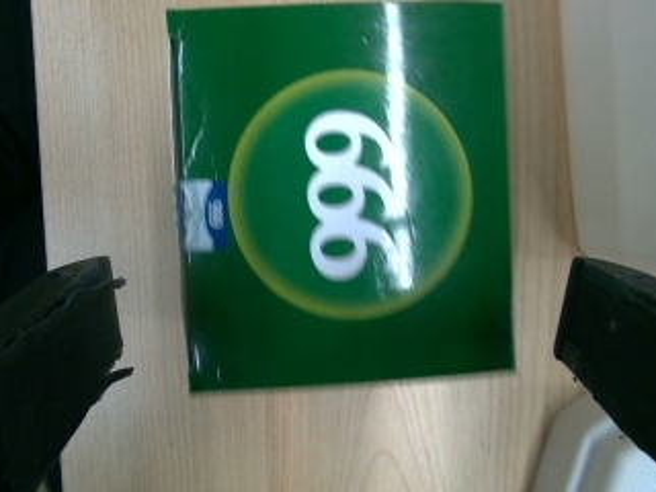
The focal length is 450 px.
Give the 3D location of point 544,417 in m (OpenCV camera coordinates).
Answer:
(0.088, 0.070, 0.187)

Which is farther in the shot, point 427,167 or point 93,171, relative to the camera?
point 93,171

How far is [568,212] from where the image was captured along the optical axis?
18.4 centimetres

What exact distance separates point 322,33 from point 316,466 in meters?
0.157

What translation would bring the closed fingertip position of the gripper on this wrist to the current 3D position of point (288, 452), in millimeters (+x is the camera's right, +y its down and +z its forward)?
(-18, 76, 64)

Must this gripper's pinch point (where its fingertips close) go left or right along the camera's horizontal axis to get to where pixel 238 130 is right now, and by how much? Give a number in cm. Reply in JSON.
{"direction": "left", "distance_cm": 2.1}

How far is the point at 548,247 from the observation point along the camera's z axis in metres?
0.184

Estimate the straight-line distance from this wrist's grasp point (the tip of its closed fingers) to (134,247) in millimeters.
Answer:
94

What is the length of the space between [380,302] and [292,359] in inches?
0.92

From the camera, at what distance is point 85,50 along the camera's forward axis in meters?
0.163

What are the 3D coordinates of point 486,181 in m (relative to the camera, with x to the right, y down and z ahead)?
(0.035, -0.014, 0.102)

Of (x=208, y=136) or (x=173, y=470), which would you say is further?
(x=173, y=470)

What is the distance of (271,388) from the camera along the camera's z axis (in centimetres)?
9.9

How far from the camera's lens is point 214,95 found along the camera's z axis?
0.095 meters

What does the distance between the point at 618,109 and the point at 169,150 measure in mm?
162

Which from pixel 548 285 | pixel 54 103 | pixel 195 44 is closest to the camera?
pixel 195 44

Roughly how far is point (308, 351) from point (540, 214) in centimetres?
12.7

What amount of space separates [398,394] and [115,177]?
140 millimetres

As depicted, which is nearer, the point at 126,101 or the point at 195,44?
the point at 195,44

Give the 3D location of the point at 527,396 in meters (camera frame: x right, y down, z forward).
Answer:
(0.081, 0.061, 0.186)

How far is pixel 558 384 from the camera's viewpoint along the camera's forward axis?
7.35 inches

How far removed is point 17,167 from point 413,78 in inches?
11.93

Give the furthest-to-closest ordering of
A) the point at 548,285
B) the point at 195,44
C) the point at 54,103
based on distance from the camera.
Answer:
1. the point at 548,285
2. the point at 54,103
3. the point at 195,44

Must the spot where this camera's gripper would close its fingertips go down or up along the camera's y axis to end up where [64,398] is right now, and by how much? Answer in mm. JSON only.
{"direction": "down", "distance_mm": 18}

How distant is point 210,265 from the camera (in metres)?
0.096

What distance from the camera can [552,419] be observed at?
18.7 cm

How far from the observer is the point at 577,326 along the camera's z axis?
0.285ft
